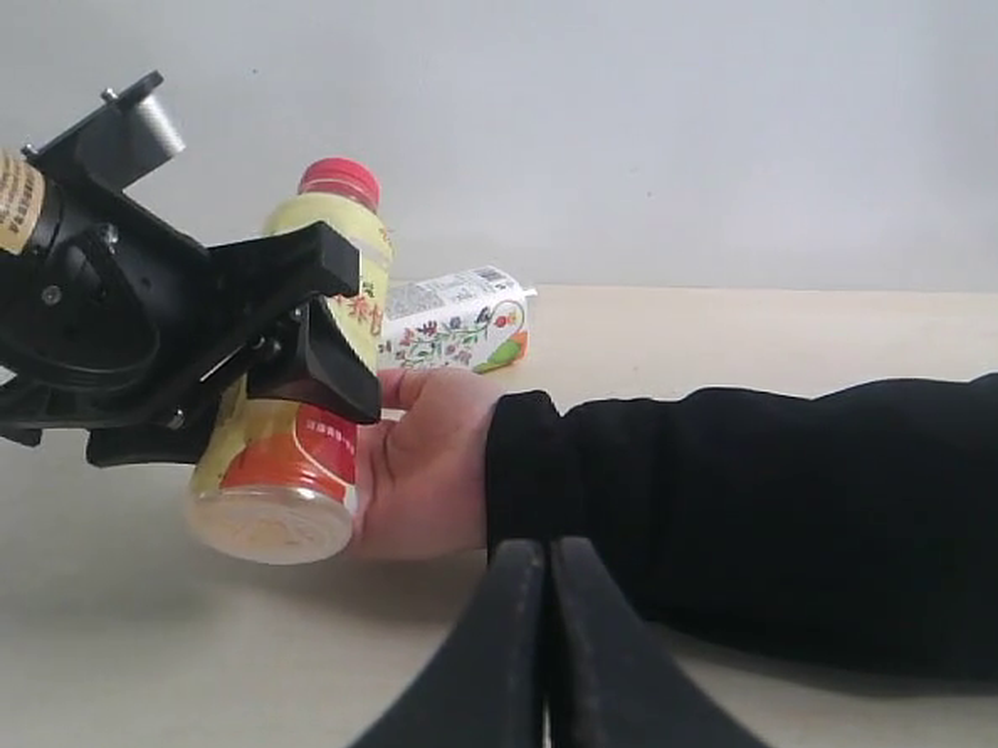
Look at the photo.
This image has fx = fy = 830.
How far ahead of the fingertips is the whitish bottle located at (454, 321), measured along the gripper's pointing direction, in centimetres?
38.7cm

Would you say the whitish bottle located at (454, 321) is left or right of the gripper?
left

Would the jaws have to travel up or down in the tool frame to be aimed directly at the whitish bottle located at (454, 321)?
down

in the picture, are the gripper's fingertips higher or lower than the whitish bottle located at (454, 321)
lower

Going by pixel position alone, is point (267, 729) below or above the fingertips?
below

